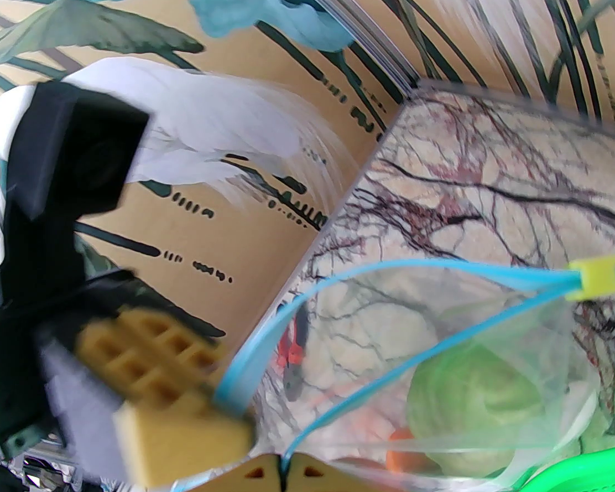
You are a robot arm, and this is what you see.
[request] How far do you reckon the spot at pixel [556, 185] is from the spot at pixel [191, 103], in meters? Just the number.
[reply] 0.485
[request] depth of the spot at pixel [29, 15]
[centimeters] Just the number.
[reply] 29.6
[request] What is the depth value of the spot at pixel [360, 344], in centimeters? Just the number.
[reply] 46.0
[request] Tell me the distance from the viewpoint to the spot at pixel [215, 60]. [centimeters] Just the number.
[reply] 46.6
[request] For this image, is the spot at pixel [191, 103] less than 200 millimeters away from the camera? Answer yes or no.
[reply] No
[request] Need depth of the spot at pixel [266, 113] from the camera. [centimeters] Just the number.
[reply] 53.9
